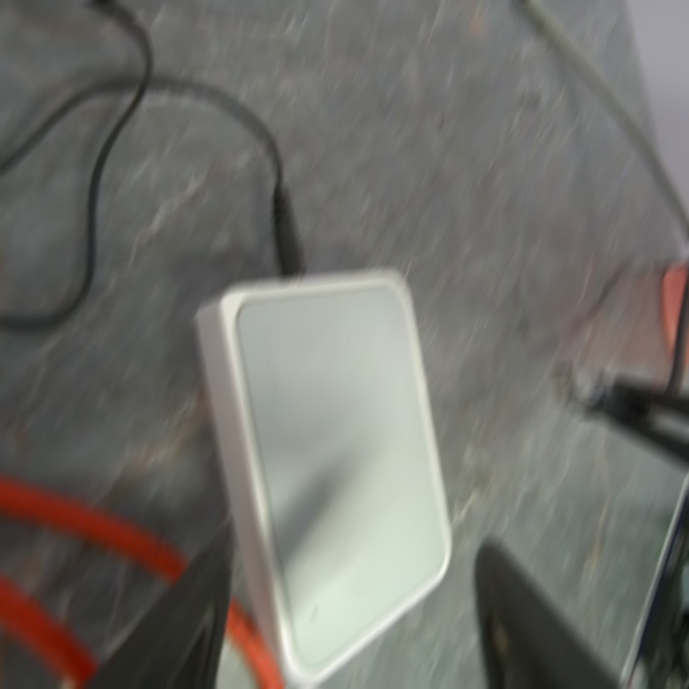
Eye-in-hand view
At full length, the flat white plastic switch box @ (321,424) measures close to 4.1 inches.
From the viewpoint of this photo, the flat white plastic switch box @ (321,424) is 4.6 inches away.
